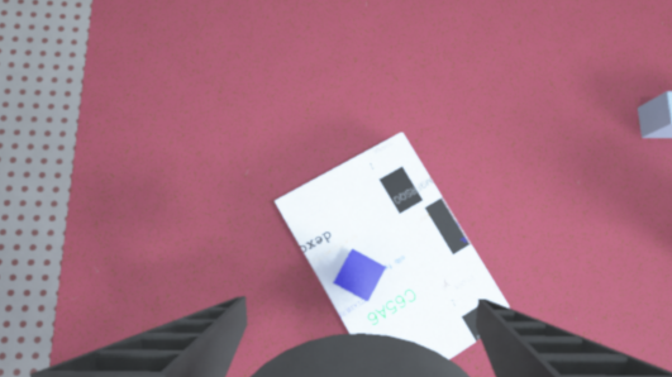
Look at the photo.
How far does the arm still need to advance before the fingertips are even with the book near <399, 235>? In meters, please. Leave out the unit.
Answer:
0.225
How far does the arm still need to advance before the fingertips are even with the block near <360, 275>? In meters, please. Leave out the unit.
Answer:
0.177
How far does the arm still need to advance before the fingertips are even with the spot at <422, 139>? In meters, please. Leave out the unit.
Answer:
0.299
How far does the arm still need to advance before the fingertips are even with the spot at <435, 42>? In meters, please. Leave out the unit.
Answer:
0.346
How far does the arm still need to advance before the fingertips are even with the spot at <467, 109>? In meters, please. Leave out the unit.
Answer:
0.318
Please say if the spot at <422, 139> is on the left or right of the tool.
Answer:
right
